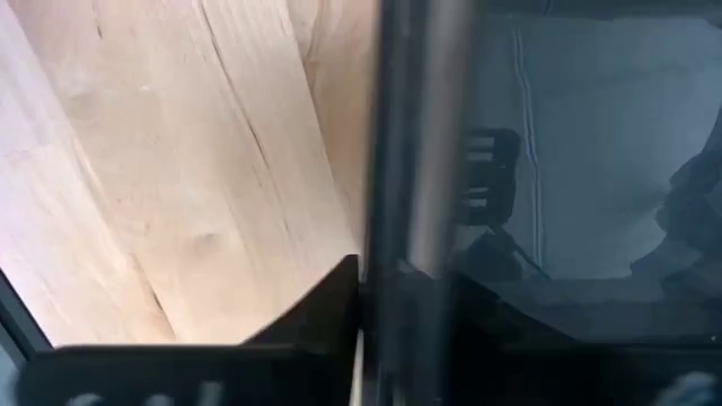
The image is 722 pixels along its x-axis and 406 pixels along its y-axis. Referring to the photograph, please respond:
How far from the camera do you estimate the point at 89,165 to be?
5.67 inches

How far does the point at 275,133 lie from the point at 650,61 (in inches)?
6.01

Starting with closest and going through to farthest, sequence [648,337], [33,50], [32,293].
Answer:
1. [33,50]
2. [32,293]
3. [648,337]

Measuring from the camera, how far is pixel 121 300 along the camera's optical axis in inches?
6.51

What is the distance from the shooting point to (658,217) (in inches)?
6.64

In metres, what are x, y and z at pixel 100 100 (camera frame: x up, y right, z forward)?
(0.039, -0.097, 0.137)

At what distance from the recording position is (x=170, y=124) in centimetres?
14.2

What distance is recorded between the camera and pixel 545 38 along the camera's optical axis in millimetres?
139

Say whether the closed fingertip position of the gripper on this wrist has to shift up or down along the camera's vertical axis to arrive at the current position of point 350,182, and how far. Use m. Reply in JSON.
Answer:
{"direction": "up", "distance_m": 0.028}

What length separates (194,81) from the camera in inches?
5.41

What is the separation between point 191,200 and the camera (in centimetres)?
15.3

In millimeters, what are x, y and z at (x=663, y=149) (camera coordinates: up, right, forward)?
(24, 133, 158)

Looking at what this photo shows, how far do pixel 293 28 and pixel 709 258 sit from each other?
0.722ft

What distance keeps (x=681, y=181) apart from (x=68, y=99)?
0.846 ft

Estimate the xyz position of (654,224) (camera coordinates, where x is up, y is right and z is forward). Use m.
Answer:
(-0.010, 0.139, 0.170)

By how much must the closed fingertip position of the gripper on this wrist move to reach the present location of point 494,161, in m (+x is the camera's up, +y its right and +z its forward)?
(0.036, 0.047, 0.044)

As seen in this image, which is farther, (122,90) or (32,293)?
(32,293)

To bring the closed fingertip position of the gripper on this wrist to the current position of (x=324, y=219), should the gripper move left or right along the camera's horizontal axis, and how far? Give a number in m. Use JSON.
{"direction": "left", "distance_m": 0.025}

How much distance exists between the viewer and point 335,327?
0.065 m

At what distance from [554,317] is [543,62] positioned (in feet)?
0.388

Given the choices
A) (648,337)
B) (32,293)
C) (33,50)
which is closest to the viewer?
(33,50)

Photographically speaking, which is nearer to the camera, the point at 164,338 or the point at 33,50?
the point at 33,50

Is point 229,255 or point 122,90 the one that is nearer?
point 122,90

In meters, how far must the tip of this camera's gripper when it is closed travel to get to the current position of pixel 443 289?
0.026

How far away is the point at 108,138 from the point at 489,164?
0.501 ft

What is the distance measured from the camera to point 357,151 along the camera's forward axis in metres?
0.152

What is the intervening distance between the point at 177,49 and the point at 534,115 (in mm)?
140
